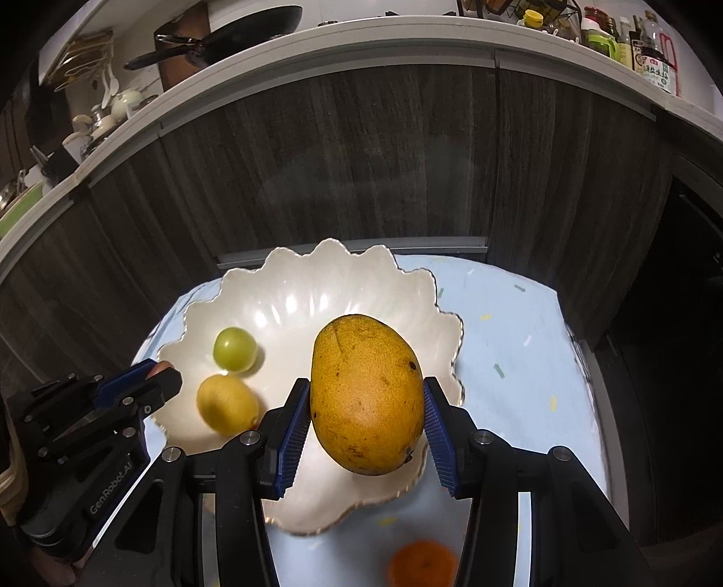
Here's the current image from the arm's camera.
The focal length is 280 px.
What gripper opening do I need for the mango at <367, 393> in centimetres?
Roughly 4.5 cm.

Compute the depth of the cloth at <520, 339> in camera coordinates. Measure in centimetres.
Roughly 25.7 cm.

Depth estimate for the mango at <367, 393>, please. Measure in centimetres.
Roughly 9.8 cm.

